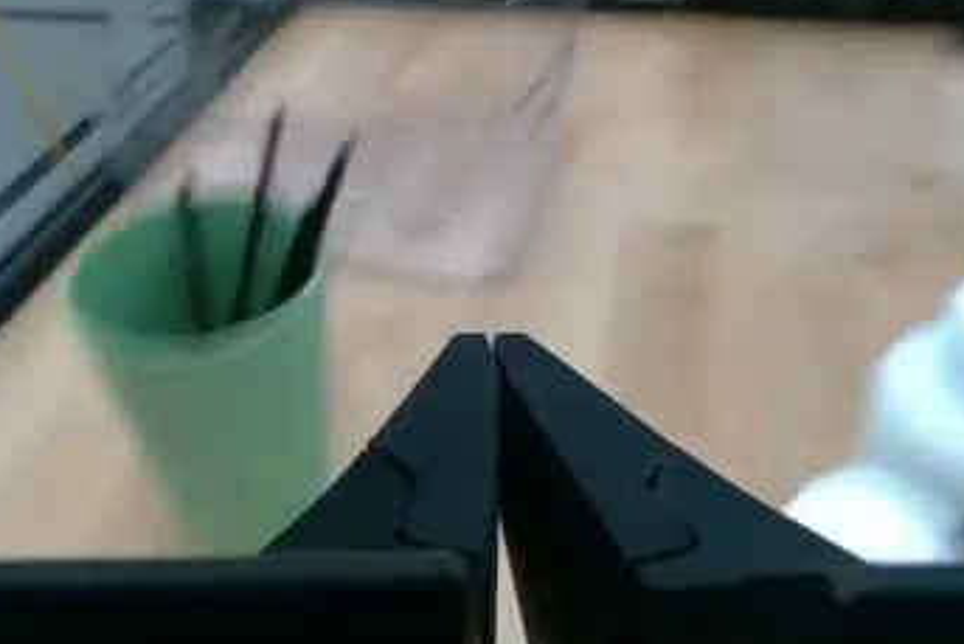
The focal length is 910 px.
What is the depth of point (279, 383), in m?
0.299
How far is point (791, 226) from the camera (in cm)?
49.2
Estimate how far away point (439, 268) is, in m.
0.485
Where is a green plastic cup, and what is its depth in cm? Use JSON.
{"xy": [209, 366], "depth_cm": 27.8}
